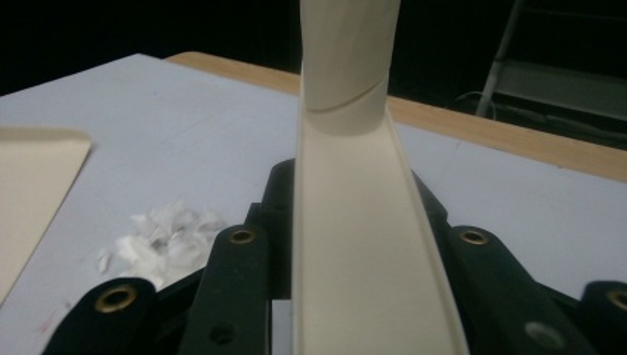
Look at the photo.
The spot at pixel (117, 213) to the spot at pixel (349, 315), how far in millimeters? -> 227 millimeters
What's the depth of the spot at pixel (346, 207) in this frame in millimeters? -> 80 millimeters
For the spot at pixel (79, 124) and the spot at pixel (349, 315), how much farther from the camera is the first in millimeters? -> 276 millimeters
